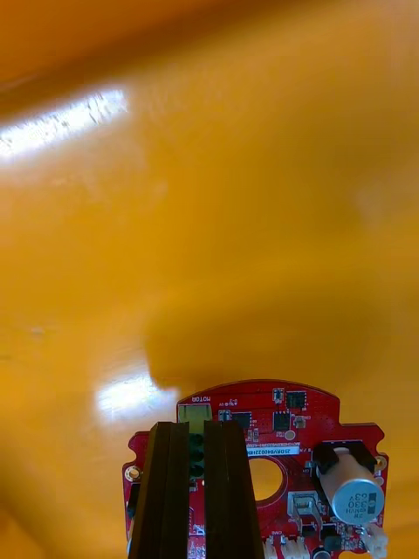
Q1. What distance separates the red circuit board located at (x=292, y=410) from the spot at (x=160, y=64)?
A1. About 12.1 cm.

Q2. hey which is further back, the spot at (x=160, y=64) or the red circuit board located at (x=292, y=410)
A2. The red circuit board located at (x=292, y=410).

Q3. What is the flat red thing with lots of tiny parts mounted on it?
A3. A circuit board

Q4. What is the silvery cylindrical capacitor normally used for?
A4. It stores electrical charge and helps smooth out the voltage in a circuit.

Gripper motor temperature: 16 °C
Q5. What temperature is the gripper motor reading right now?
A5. 16 °C

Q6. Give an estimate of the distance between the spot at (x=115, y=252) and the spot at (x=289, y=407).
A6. About 8.3 cm.

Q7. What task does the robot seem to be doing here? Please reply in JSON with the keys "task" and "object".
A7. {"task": "gripping or handling an electronic part", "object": "circuit board"}

